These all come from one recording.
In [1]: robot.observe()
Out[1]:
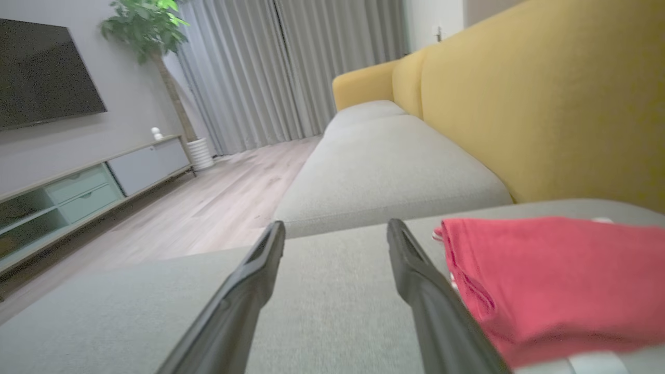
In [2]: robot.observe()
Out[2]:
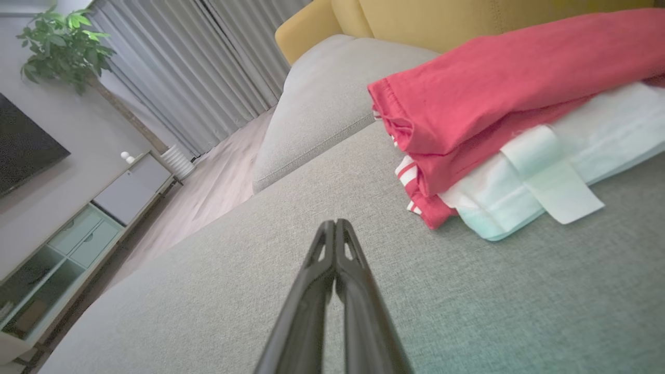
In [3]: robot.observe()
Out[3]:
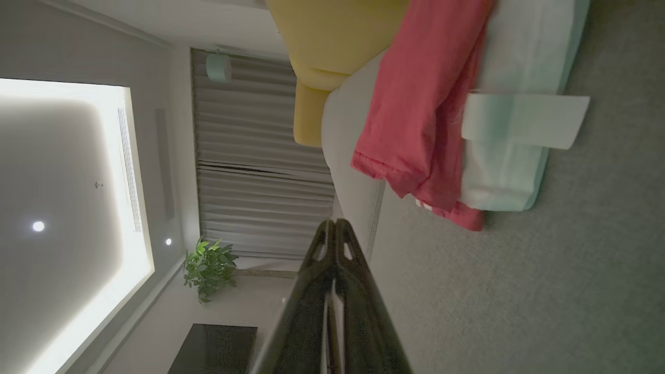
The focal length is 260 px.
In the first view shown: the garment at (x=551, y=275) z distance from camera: 175 mm.
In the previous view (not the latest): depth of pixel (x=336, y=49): 1324 mm.
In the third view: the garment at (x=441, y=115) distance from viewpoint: 162 mm.
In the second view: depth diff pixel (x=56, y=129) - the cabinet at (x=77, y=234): 490 mm.
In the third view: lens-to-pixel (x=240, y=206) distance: 3974 mm.
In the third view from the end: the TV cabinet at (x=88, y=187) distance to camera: 1798 mm.
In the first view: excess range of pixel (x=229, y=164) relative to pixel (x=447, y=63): 2233 mm.
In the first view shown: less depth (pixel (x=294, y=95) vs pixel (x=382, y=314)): Pixel (x=382, y=314).
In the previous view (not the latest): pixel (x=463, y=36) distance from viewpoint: 502 mm.
